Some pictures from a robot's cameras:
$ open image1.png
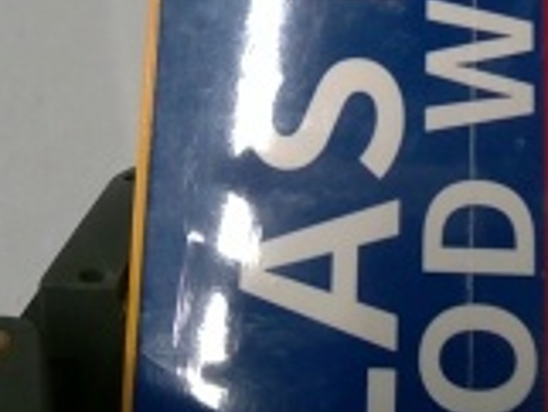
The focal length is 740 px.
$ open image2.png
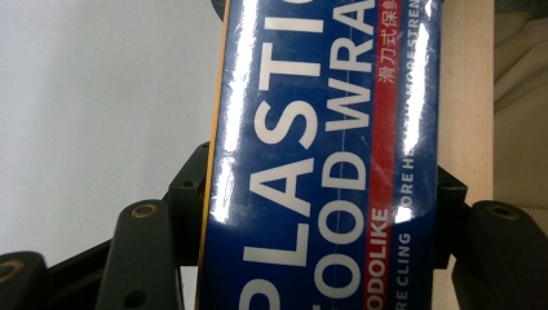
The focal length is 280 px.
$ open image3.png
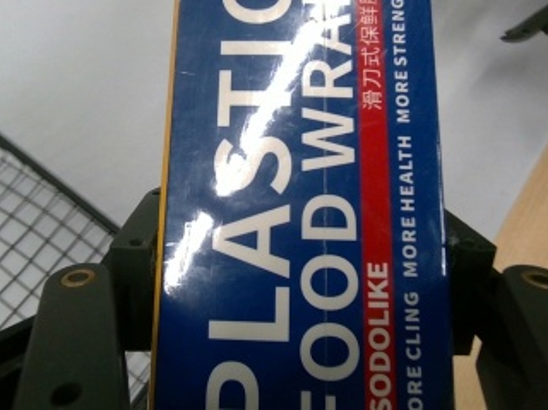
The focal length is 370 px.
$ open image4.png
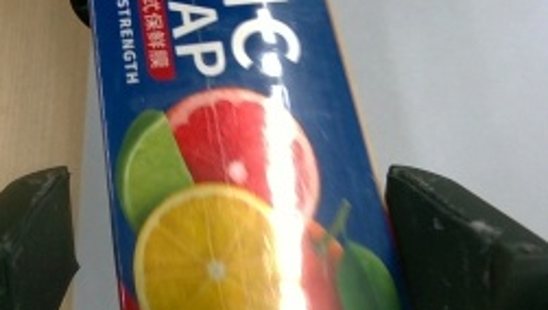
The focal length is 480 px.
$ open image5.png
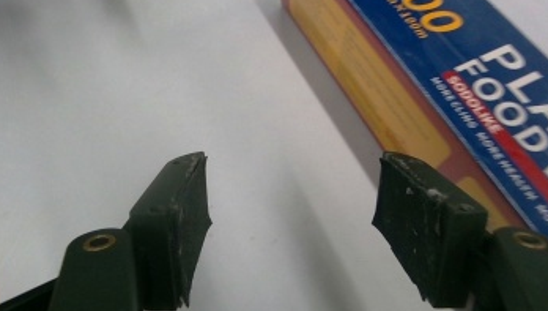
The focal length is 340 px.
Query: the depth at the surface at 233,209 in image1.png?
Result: Approx. 7.2 cm
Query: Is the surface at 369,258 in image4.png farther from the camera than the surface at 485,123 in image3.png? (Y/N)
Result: N
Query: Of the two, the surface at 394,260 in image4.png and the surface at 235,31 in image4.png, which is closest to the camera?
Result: The surface at 394,260 in image4.png
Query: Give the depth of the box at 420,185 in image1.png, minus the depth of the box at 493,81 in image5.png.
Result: -5.3 cm
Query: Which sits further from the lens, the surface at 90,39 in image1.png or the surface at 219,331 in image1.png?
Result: The surface at 90,39 in image1.png
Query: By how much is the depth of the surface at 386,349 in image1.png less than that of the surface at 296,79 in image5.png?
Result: 12.3 cm
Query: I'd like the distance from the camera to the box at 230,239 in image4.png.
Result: Approx. 9.1 cm
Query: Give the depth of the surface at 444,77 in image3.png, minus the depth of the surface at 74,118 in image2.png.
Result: 11.3 cm
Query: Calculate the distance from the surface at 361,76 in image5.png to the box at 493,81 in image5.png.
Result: Approx. 5.4 cm
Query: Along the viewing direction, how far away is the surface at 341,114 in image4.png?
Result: Approx. 10.3 cm
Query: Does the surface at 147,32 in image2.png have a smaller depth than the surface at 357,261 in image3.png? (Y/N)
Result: N
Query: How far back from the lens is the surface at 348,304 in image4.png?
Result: Approx. 8.8 cm
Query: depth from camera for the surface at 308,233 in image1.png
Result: Approx. 7.1 cm
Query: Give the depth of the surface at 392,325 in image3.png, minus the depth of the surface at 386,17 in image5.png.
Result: -6.8 cm
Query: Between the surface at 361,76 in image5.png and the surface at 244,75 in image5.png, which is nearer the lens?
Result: The surface at 361,76 in image5.png
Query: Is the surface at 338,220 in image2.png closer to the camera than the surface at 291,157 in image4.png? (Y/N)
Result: Y
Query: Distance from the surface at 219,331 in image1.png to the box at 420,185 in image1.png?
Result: Approx. 2.4 cm
